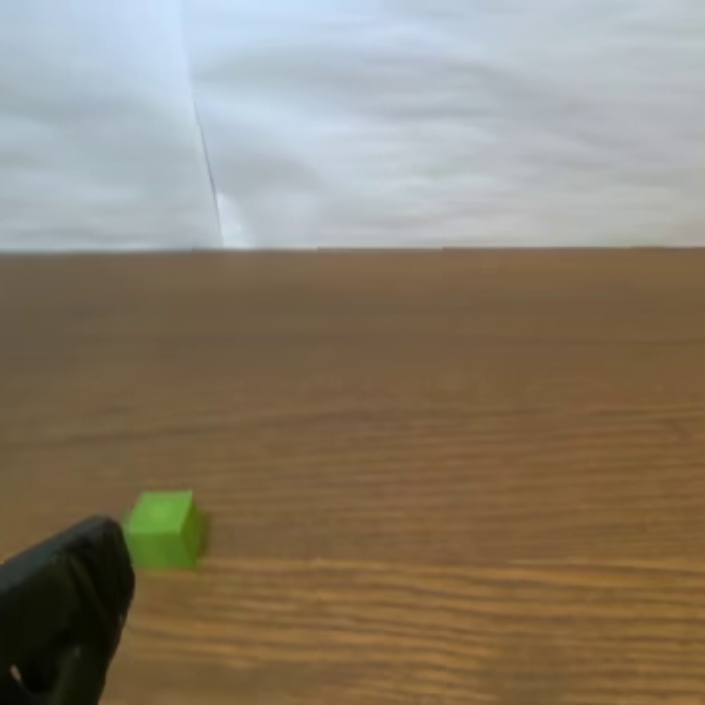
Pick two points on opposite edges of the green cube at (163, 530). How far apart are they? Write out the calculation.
Physical span ≈ 3.5 cm
Endpoints: (163, 492), (163, 566)
Span in pixels = 566 − 492 = 74 px
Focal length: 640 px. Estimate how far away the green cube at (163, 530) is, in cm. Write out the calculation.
Depth = focal length × physical span / span in pixels = 640 × 3.5 / 74 = 30.3 cm
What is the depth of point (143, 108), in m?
0.56
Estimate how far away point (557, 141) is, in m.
0.57
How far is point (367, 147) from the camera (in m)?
0.57
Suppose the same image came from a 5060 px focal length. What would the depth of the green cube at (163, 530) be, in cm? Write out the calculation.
Depth = focal length × physical span / span in pixels = 5060 × 3.5 / 74 = 239.3 cm
